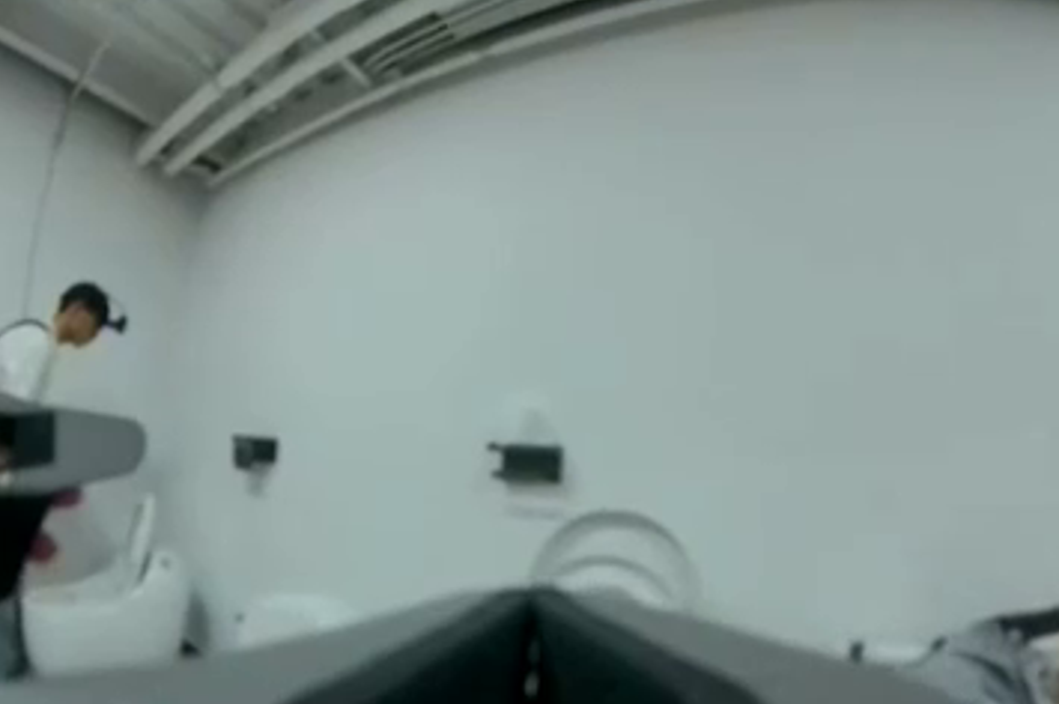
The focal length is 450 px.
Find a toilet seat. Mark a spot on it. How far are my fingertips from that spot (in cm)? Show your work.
Where the fingertips would meet: pixel (502, 581), depth ≈ 10.7 cm
Toilet seat: pixel (616, 544), depth ≈ 84.2 cm
Ahead = object depth - fingertip depth = 84.2 - 10.7 = 73.5 cm
Right of the fingertips ≈ 17.6 cm
Down from the fingertips ≈ 28.9 cm
Distance = sqrt(ahead^2 + right^2 + down^2) = sqrt(73.5^2 + 17.6^2 + 28.9^2) = 80.9 cm
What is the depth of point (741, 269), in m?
1.014
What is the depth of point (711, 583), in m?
0.902
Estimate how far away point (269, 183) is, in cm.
207.1
